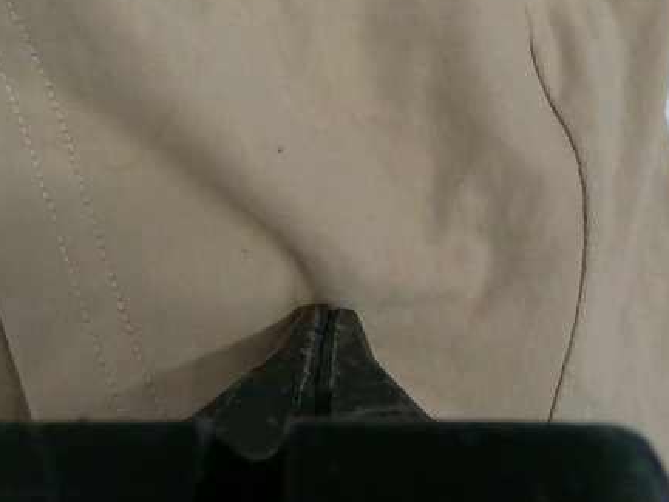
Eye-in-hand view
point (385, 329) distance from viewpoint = 6.1 inches
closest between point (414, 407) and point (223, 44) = Point (414, 407)
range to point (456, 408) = 6.4 inches
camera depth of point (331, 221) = 5.9 inches
